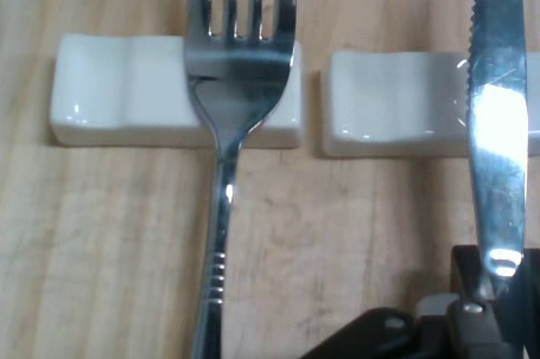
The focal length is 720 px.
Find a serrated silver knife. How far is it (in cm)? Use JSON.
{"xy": [496, 127], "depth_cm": 17.6}
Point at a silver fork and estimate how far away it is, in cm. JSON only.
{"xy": [239, 74], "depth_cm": 21.9}
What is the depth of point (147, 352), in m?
0.215
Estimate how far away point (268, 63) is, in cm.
22.1
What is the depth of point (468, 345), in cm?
12.1
